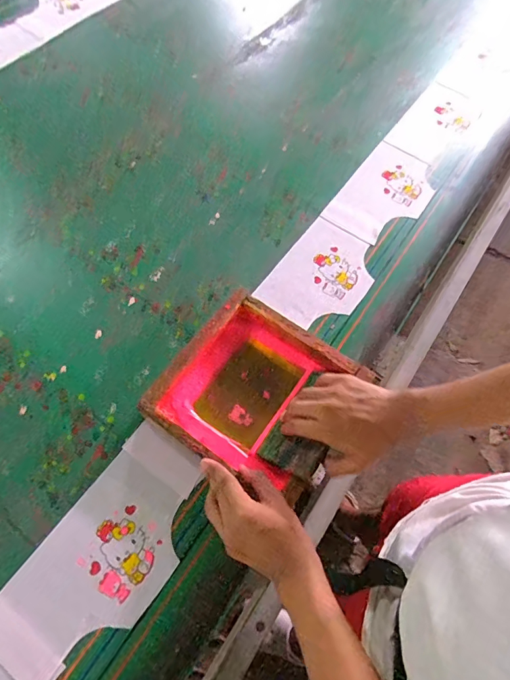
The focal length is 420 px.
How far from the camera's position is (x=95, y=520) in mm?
548

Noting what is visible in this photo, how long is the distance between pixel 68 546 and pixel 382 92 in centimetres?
125.0

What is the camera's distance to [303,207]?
2.700 feet

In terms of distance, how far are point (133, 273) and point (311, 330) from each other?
0.317 metres

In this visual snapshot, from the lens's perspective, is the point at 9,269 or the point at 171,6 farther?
the point at 171,6

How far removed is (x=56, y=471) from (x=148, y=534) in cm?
15.7

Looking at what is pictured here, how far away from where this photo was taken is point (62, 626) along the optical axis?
1.631 feet

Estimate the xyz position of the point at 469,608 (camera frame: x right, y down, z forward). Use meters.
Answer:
(0.162, 0.203, 0.317)

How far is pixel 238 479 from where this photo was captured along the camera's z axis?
535mm

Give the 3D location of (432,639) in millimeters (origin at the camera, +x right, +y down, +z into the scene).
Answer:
(142, 239, 336)

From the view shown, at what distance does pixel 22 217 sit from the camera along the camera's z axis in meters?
0.760

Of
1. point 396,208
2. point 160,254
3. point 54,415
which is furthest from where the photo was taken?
point 396,208

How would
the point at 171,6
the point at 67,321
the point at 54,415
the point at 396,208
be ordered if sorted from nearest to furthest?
1. the point at 54,415
2. the point at 67,321
3. the point at 396,208
4. the point at 171,6

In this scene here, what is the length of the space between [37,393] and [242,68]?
936 millimetres

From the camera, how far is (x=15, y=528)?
1.778 feet

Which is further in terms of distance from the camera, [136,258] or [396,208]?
[396,208]

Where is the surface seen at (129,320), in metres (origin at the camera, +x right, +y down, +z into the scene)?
(-0.206, -0.032, 0.687)

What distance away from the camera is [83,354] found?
65.7 centimetres

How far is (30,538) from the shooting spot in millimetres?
537

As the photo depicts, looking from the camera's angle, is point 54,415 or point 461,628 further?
point 54,415

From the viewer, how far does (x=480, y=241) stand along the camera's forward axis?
1008 mm

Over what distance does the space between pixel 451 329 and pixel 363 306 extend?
1.442 metres

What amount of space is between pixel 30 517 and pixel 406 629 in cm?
46.3
